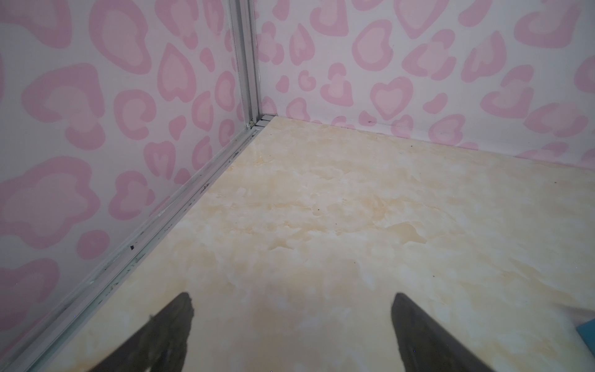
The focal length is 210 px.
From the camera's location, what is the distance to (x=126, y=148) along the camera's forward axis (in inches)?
10.51

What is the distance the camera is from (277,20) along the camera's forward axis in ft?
1.28

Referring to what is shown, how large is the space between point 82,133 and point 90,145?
14 mm

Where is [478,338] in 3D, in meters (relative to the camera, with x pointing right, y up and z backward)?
(0.153, -0.115, -0.168)

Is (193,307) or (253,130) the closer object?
(193,307)

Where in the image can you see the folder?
[587,334]

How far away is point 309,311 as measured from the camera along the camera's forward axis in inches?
7.23

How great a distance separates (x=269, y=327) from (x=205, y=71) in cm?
37.3

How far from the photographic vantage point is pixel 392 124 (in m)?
0.42

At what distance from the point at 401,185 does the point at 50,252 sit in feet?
1.39

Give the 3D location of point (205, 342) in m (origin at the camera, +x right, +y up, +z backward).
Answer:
(-0.068, -0.118, -0.168)

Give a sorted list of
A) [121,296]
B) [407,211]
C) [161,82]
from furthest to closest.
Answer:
1. [161,82]
2. [407,211]
3. [121,296]

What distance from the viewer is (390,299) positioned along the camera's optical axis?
0.623 feet

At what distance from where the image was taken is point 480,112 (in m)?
0.36

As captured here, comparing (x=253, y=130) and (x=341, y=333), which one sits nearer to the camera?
(x=341, y=333)

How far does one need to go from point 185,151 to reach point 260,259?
0.24 m

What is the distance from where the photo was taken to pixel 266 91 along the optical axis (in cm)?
48.0

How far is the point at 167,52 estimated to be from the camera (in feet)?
0.95
